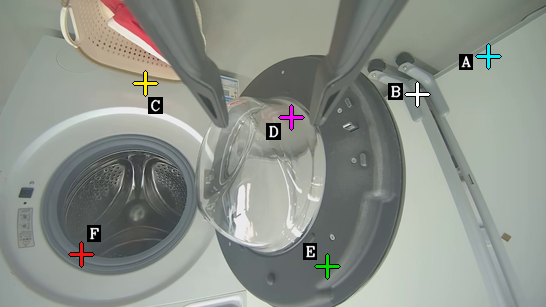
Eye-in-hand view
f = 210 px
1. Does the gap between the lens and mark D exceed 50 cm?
No.
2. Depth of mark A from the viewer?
Approximately 66.0 cm.
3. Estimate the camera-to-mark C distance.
Approximately 58.5 cm.
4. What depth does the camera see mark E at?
Approximately 23.5 cm.
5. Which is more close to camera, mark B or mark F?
Mark F.
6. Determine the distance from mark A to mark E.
Approximately 92.2 cm.
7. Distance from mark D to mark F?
Approximately 48.7 cm.
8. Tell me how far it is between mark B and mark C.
Approximately 94.3 cm.
